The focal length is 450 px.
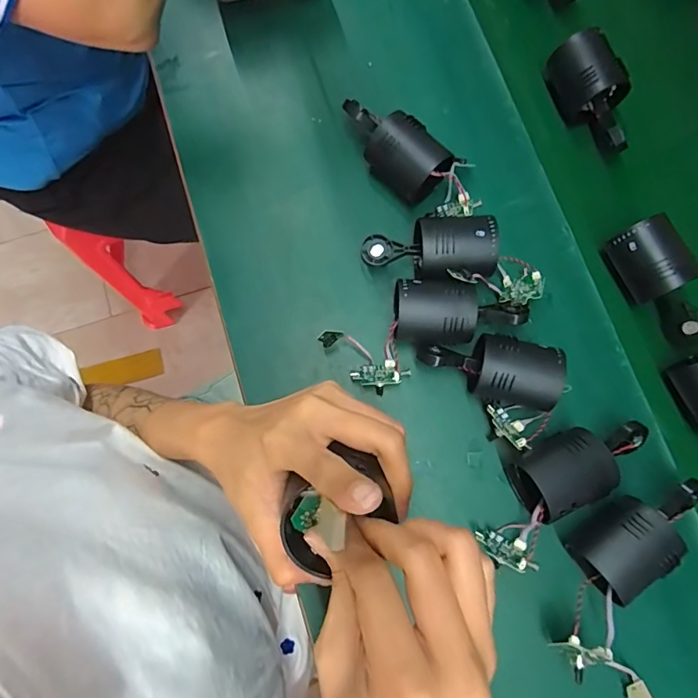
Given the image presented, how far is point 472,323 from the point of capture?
14.84 inches

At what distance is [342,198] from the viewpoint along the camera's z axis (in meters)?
0.457

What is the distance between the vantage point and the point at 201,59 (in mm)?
480

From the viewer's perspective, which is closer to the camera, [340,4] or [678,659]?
[678,659]

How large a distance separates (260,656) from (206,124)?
478 millimetres

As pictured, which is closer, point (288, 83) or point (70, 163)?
point (288, 83)

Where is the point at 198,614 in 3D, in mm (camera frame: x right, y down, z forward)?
(-85, 149, 253)

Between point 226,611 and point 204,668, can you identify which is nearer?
point 204,668

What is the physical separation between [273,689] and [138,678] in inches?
5.10

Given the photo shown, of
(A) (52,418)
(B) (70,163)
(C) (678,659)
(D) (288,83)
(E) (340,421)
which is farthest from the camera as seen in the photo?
(B) (70,163)

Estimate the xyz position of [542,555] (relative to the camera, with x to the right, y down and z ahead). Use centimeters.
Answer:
(17.9, 19.1, 41.5)

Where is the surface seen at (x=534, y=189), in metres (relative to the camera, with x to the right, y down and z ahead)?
(0.186, -0.159, 0.451)

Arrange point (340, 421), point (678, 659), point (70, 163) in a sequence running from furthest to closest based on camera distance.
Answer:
point (70, 163) → point (678, 659) → point (340, 421)

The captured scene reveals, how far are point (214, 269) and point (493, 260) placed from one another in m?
0.261

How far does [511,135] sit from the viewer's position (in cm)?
46.5

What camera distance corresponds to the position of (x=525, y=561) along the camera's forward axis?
353mm

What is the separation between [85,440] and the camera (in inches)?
10.86

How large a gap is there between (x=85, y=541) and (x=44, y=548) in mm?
19

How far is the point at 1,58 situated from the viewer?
1.587 ft

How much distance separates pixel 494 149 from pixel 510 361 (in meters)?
0.240

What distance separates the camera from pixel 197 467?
0.357 metres

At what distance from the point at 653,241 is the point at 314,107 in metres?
0.352

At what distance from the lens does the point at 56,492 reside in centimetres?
23.2
